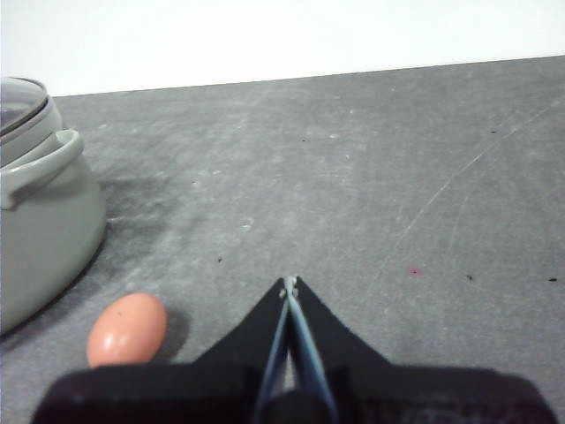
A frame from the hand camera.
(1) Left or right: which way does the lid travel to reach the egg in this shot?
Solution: right
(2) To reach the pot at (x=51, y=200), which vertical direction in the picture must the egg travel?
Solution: up
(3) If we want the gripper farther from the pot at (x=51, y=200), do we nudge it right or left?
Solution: right
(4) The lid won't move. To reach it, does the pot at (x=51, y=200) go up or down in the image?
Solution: up
